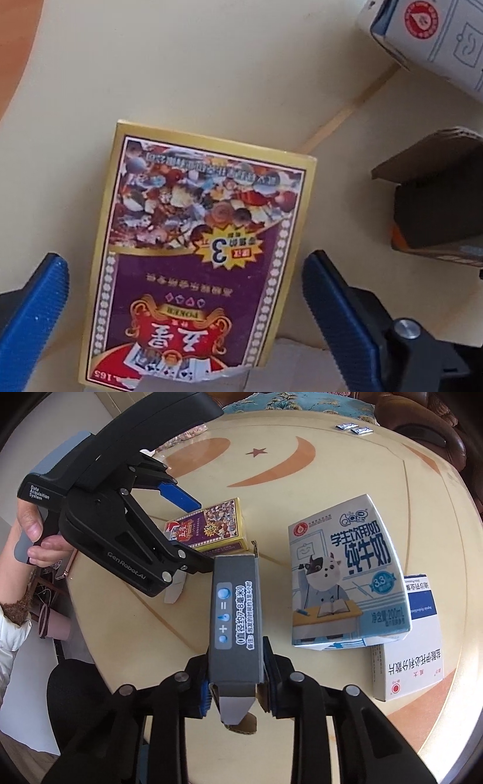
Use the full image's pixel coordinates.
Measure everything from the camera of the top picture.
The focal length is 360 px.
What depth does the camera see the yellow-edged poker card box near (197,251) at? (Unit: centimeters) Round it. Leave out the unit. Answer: 10
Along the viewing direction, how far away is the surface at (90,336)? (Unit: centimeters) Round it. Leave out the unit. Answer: 10
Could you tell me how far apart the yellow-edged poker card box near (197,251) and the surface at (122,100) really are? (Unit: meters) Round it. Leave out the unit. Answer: 0.06
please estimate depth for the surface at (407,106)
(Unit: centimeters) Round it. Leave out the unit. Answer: 13
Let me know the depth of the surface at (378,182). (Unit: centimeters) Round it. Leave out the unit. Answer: 13
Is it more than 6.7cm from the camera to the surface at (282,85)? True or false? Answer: true
